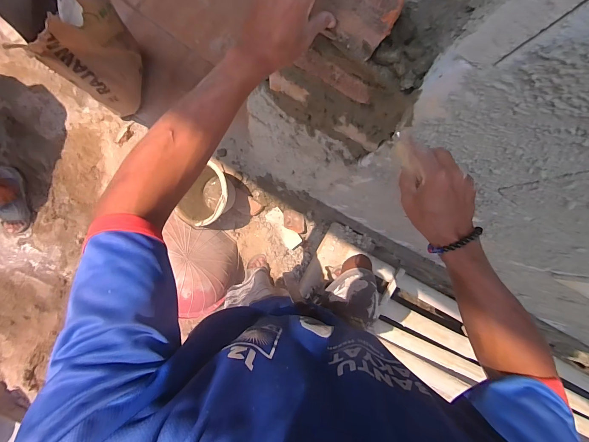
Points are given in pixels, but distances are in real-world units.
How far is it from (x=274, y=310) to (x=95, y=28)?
1038mm

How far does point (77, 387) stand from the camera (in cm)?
21.6

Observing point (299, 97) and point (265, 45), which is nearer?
point (265, 45)

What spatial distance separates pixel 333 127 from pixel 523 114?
0.34 meters

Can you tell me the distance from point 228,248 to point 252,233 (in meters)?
0.17

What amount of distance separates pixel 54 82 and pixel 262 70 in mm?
1411

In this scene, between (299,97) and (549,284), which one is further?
(549,284)

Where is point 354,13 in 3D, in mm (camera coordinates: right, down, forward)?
(72, -246, 358)

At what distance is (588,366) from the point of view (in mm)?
1780

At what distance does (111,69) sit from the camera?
1098 mm

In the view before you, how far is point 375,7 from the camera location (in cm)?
33.7

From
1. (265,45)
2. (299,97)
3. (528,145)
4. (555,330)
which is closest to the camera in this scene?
(265,45)

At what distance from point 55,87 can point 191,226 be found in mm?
869

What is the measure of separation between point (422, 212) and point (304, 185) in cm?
85.0

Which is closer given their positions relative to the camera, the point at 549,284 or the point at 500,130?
the point at 500,130

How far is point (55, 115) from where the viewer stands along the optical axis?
1359mm

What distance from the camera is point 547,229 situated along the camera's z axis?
592 mm

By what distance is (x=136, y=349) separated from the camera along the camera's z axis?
0.25m

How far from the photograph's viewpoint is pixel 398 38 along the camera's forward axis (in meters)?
0.41

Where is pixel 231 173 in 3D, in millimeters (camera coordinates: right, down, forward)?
(-273, -205, 1310)

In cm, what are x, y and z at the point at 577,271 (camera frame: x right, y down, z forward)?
(64.4, 11.4, 68.4)

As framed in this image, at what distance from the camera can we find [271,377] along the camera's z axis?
0.28m

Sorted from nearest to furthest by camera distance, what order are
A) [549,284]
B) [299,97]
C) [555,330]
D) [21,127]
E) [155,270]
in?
[155,270]
[299,97]
[549,284]
[21,127]
[555,330]
